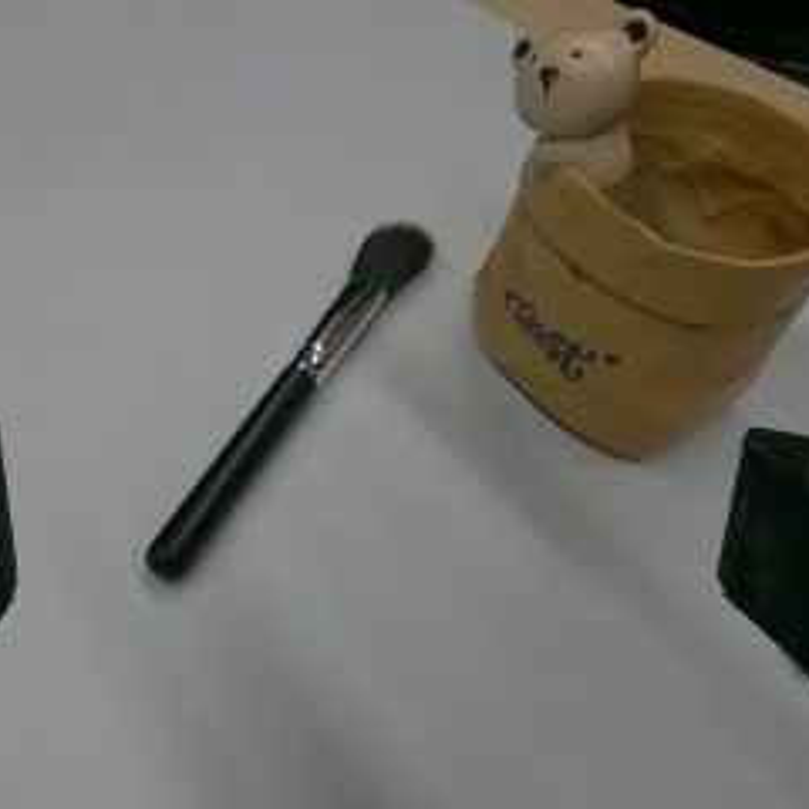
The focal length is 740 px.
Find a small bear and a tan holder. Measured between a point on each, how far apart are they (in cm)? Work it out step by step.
Small bear: at (578, 65), depth: about 16.0 cm
Tan holder: at (642, 288), depth: about 16.8 cm
Difference across the image: about 5.1 cm
Depth difference = 16.8 - 16.0 = 0.8 cm
Straight-line distance = sqrt(difference across the image^2 + depth difference^2) = sqrt(5.1^2 + 0.8^2) = 5.2 cm
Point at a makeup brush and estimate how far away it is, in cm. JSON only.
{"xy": [396, 254], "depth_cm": 25.3}
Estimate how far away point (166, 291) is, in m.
0.26
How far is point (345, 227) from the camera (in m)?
0.28
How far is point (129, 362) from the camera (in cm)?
24.4
